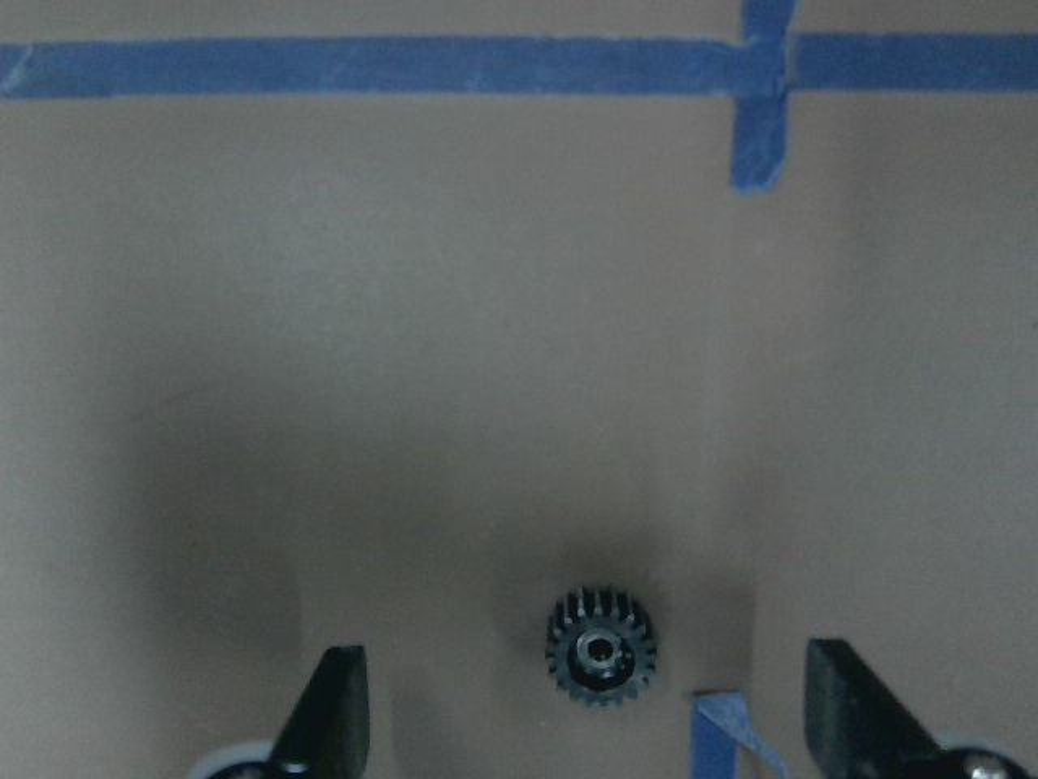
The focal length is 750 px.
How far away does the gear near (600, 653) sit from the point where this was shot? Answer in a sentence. Measured from the camera, the gear near (600, 653) is 152 millimetres away.
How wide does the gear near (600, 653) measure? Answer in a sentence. From the image, the width of the gear near (600, 653) is estimated at 22 millimetres.
